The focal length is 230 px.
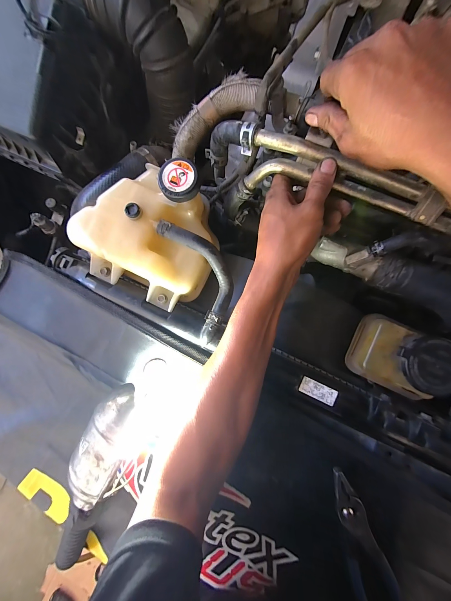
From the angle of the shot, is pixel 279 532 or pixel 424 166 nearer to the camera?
pixel 424 166

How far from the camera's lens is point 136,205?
0.927 feet

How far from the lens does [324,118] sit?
0.786ft

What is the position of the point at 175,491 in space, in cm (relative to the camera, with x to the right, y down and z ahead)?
(-4.8, 18.6, 22.8)

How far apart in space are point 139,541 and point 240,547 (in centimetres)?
17.9

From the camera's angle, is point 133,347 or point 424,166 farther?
point 133,347

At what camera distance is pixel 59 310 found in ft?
1.063

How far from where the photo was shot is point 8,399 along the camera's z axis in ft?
1.131

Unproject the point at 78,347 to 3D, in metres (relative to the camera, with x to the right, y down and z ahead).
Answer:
(-0.206, 0.067, 0.327)

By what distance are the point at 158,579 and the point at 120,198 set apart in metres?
0.369

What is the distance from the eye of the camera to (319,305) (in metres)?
0.325

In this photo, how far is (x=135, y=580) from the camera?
17.8cm

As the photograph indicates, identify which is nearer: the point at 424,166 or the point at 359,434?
the point at 424,166

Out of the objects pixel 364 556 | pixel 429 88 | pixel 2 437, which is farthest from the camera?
pixel 2 437

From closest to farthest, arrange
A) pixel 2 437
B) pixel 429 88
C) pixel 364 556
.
1. pixel 429 88
2. pixel 364 556
3. pixel 2 437

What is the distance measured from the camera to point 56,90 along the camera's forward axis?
1.086 feet

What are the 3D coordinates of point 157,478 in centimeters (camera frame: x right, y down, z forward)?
(-7.2, 18.9, 24.8)

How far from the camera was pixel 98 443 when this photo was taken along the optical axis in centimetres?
24.6

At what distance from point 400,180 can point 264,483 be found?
0.393 m

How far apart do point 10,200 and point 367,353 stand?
684mm

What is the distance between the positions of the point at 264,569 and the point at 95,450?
0.869ft

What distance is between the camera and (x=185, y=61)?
0.362 meters

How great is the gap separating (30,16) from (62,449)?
1.916ft
